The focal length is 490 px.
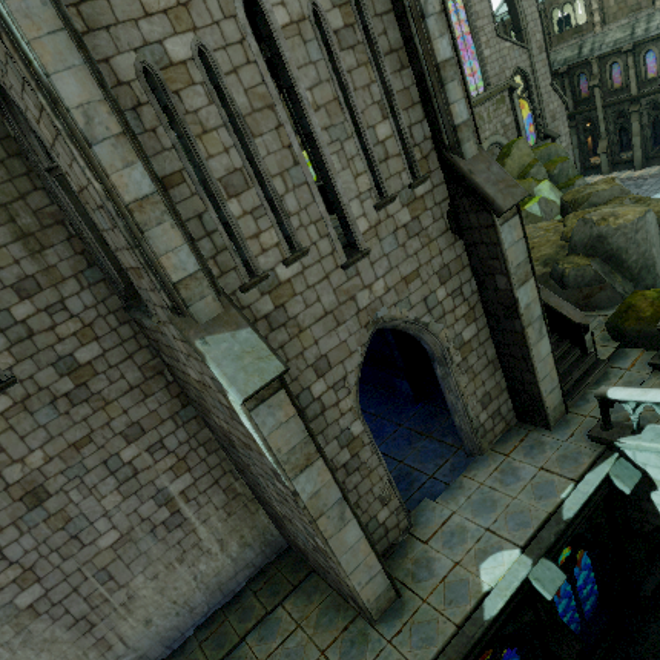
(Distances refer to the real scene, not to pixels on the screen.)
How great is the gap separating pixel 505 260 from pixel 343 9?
5.74 metres

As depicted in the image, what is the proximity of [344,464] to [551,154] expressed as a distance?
3109cm

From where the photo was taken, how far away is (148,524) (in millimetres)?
11038

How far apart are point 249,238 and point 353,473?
5354mm

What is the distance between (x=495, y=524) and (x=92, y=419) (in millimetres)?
9129

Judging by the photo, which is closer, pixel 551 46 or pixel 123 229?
pixel 123 229

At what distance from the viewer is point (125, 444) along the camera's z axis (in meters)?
10.8

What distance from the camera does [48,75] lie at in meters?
6.45

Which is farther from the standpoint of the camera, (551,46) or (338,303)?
(551,46)

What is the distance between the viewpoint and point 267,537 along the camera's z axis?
41.0 ft

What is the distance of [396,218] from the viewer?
34.0 feet

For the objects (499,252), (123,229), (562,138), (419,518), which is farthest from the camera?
(562,138)

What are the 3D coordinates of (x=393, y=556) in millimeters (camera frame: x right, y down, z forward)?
(1514, 5352, 11157)

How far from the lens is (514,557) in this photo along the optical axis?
9827mm

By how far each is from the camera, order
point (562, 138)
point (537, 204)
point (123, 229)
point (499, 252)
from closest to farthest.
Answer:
1. point (123, 229)
2. point (499, 252)
3. point (537, 204)
4. point (562, 138)

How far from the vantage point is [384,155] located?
394 inches

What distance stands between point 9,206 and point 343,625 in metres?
10.6

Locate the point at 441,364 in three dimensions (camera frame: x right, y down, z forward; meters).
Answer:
(2.72, 0.87, 11.79)

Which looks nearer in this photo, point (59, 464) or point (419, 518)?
point (59, 464)

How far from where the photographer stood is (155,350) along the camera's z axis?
11.2 metres

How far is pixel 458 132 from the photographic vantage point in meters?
10.3

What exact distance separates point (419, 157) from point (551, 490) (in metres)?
7.99

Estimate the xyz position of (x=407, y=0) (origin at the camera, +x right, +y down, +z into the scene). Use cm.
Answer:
(146, -606, 954)
